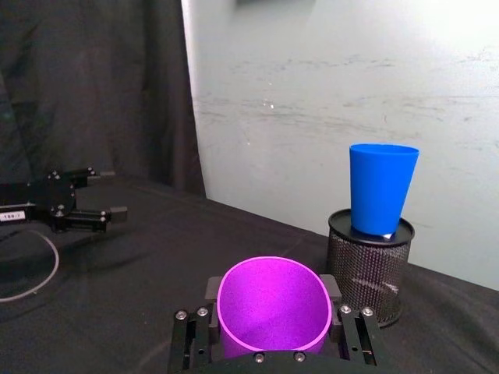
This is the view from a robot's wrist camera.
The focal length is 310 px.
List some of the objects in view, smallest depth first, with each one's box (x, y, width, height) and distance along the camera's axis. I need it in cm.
blue cup: [349, 144, 70, 91], 27.3 cm
black mesh pencil holder: [326, 210, 88, 117], 29.1 cm

